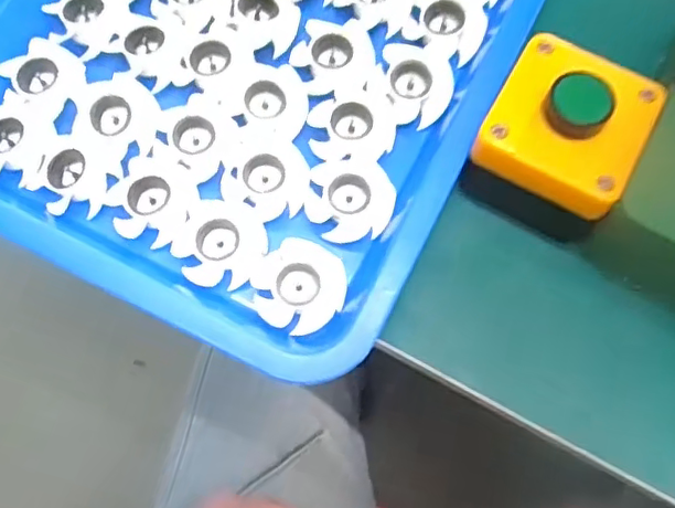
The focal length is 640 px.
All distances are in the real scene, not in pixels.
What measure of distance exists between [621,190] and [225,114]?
0.646 ft

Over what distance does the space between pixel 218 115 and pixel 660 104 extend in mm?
214

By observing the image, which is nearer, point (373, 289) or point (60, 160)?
point (373, 289)

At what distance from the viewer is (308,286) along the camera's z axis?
31.7 centimetres

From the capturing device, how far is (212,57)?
1.133ft

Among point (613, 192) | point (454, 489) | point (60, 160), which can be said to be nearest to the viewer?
point (613, 192)

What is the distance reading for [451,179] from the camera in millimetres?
305

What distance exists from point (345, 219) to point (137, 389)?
0.818 meters

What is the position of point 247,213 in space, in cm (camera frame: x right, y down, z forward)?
(-4.6, -2.1, 32.6)

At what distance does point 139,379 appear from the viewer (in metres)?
1.035

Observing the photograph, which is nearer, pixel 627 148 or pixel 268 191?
pixel 627 148

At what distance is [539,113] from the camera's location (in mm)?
289

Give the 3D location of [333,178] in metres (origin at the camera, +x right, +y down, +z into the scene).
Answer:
(-0.002, -0.038, 0.321)

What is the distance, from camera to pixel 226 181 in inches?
13.06

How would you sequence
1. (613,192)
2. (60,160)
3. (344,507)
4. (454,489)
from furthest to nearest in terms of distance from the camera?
(454,489) > (344,507) > (60,160) > (613,192)

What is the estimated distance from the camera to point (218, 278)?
1.042 ft

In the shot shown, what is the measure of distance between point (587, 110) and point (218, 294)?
7.50 inches

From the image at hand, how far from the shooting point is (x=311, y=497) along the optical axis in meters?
0.479

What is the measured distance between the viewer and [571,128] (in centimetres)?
28.4

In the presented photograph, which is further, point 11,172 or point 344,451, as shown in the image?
point 344,451

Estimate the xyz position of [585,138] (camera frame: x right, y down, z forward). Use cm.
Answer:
(11.0, -5.1, 28.5)

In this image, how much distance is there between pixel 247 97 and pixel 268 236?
0.075 meters

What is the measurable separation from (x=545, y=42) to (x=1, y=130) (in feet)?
0.910
